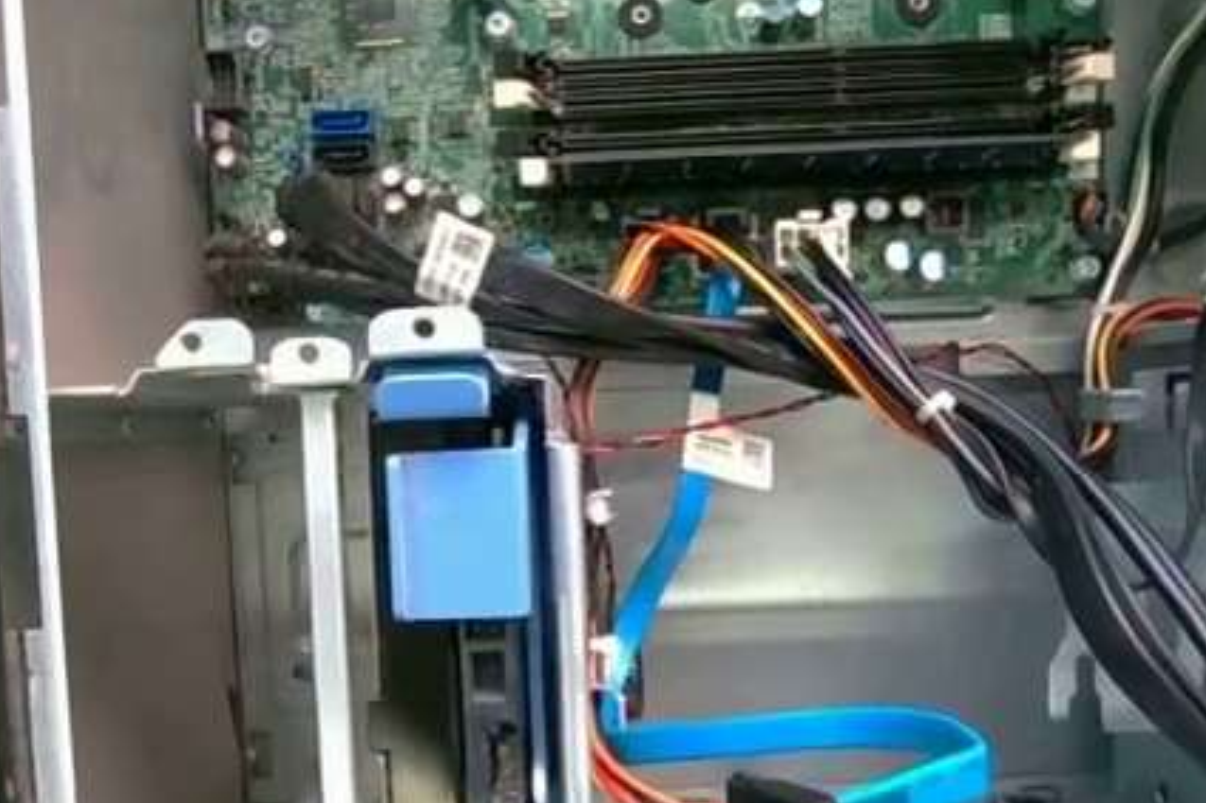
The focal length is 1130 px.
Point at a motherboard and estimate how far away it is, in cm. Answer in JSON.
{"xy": [560, 21], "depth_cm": 30.4}
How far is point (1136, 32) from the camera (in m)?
0.308
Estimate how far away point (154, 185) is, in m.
0.273
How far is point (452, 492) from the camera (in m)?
0.173
